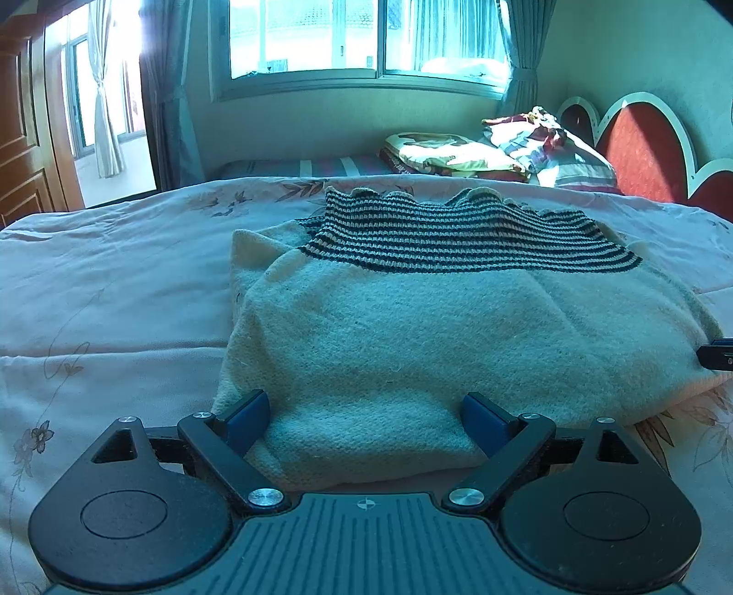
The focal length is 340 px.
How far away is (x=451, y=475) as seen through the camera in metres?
0.13

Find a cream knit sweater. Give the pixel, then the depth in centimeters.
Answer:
(412, 338), 17.4 centimeters

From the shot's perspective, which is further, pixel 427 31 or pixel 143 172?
pixel 143 172

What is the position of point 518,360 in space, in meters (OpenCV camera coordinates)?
(0.078, 0.022, 0.162)

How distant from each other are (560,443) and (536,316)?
11.4 cm

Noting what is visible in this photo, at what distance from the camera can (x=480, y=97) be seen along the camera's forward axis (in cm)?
156.2

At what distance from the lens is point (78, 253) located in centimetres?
28.4

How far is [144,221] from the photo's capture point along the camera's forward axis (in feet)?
1.11

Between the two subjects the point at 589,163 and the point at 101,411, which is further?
the point at 589,163

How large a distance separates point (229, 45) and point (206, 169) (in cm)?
70.1

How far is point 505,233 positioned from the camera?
26.6cm

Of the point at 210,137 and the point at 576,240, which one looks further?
the point at 210,137

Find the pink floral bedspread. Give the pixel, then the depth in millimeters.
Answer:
[114,284], 240 millimeters

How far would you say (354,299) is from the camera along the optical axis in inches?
7.93

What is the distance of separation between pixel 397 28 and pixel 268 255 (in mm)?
1908

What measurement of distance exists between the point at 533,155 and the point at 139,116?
3.33m

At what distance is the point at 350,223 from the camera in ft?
0.92

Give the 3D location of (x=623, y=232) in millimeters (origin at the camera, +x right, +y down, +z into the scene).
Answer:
(343, -114, 353)

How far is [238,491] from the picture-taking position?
0.06 m
